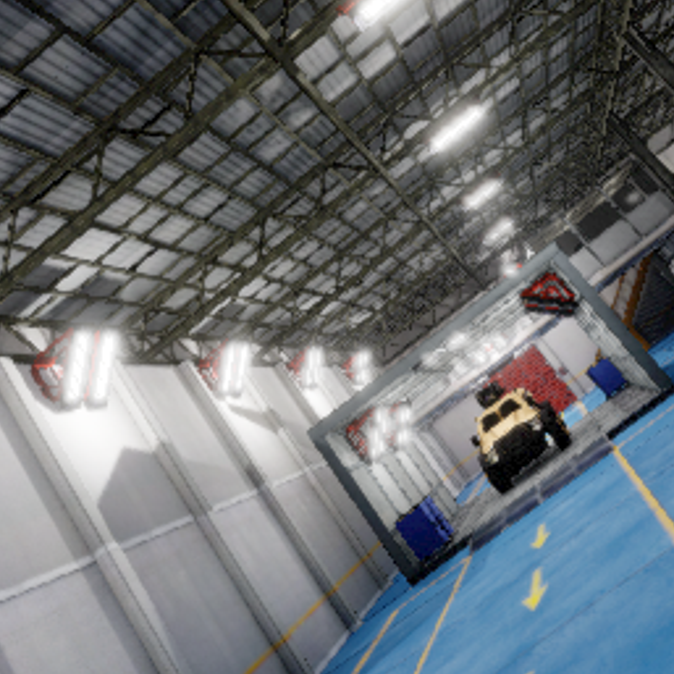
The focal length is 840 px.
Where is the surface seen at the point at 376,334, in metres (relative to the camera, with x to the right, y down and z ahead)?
(2.13, -0.42, 46.12)

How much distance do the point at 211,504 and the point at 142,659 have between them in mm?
5608

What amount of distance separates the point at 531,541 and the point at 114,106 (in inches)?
401

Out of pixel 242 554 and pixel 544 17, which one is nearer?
pixel 242 554

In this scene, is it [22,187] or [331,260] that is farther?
[331,260]

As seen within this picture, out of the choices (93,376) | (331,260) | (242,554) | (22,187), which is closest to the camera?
(22,187)

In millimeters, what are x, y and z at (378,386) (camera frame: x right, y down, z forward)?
(1067, 1134, 21873)

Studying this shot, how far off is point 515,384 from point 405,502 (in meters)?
24.9

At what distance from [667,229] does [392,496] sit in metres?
19.1

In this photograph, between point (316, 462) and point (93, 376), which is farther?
point (316, 462)

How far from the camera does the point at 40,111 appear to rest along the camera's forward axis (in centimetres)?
1174

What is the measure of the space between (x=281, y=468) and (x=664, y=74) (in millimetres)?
15176

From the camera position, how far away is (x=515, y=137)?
29.2 metres

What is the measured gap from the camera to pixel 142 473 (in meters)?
17.6

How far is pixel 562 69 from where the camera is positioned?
25.6 metres

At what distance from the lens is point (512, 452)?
2351cm

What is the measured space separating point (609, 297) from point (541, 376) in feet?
19.2

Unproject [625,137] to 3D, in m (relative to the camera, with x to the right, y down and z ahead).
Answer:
(10.45, -7.35, 29.77)

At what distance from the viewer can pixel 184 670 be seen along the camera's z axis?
14.3 metres

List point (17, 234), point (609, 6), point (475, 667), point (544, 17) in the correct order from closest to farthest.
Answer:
point (475, 667) < point (17, 234) < point (544, 17) < point (609, 6)

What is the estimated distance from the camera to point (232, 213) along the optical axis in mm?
19327

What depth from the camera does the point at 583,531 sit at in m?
12.8

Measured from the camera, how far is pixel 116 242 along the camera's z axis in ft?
55.5
